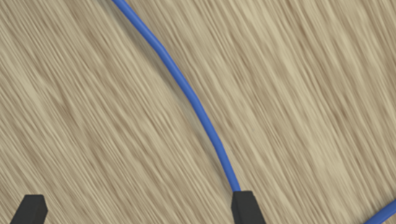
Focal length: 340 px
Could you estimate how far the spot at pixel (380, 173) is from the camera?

around 18.5 cm

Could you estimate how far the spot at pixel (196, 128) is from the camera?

around 19.4 cm

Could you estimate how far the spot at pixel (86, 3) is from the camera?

around 18.3 cm

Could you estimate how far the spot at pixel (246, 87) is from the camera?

around 18.2 cm

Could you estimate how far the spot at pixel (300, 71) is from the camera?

around 17.6 cm

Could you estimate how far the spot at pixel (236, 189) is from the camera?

around 19.5 cm

